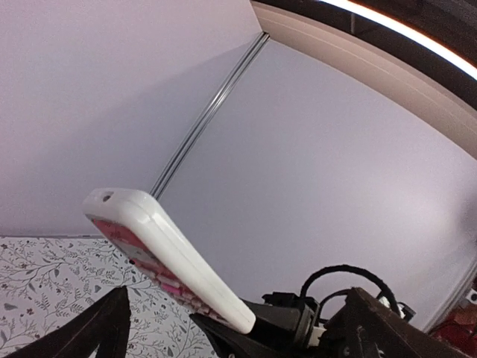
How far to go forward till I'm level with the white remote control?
roughly 1.0 centimeters
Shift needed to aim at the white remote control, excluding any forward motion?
left: 3.9 centimeters, up: 3.4 centimeters
